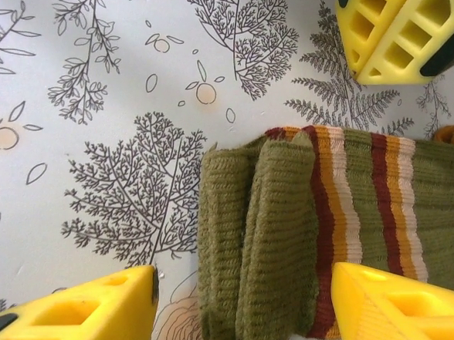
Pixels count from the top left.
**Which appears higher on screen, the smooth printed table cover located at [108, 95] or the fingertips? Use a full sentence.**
The smooth printed table cover located at [108, 95] is higher in the photo.

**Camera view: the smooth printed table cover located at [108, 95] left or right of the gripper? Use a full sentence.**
Relative to my fingers, the smooth printed table cover located at [108, 95] is on my left.

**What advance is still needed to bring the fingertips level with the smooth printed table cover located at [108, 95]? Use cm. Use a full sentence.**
Looking down the gripper's axis, the fingertips are behind the smooth printed table cover located at [108, 95] by 4.2 cm.

